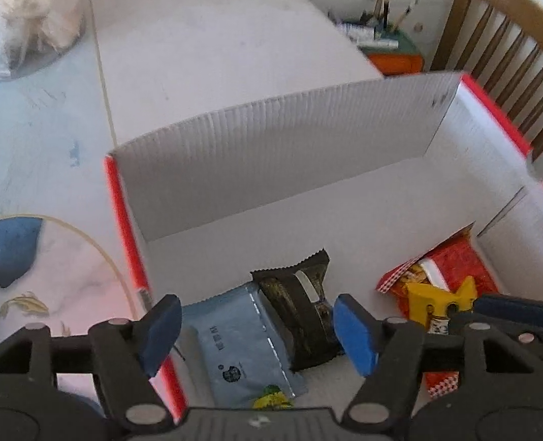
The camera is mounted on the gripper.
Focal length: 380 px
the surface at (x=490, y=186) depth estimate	27.7 centimetres.
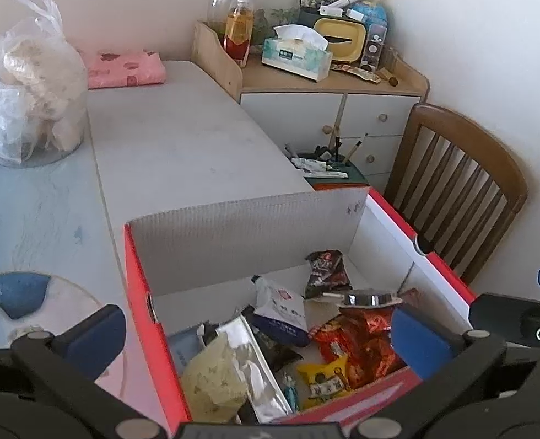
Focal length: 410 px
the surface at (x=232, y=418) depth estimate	30.2 centimetres.
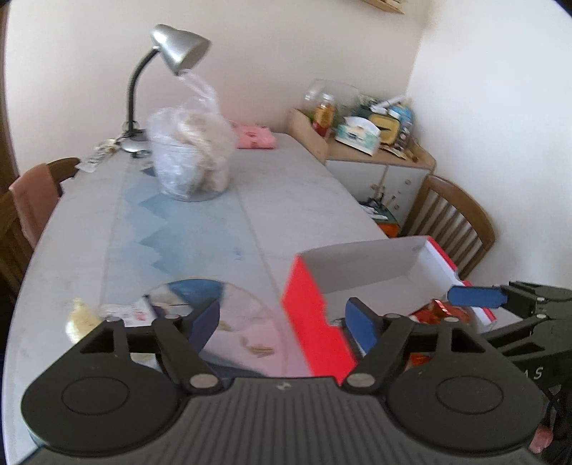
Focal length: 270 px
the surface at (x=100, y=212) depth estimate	49.5 centimetres.
